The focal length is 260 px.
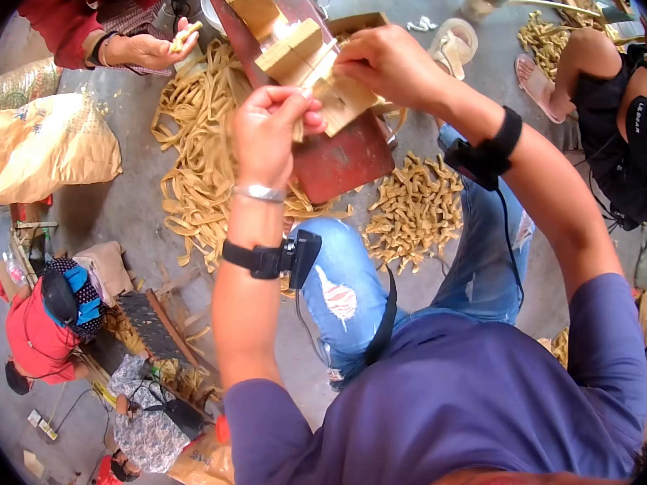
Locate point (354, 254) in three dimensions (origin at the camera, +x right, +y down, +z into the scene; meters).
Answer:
(0.043, 0.016, 0.349)

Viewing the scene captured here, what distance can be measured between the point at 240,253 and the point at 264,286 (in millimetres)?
45

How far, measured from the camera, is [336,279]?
1.099ft

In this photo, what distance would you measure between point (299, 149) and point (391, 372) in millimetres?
275

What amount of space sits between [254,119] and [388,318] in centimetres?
36.5

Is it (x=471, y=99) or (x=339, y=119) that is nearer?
(x=471, y=99)

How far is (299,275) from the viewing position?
0.30 metres

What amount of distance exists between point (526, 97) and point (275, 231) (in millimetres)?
901

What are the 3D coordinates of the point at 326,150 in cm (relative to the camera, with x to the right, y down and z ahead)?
(0.3, -11.2, 29.7)

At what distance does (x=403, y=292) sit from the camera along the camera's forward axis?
91.6cm

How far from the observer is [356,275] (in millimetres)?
349

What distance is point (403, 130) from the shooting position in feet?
2.15

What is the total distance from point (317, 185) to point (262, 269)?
12.5 cm

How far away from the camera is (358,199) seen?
75.4 centimetres

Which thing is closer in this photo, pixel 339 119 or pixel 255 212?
pixel 255 212

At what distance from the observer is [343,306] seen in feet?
1.15

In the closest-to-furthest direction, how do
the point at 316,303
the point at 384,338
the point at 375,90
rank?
the point at 375,90 < the point at 316,303 < the point at 384,338

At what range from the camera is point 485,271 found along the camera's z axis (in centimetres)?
35.0

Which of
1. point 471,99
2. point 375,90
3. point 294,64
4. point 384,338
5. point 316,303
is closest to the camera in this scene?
point 471,99

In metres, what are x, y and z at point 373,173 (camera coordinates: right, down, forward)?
(0.061, -0.085, 0.301)

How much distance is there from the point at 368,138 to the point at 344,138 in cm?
3.0

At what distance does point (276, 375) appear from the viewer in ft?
0.92

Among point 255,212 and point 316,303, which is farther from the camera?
point 316,303
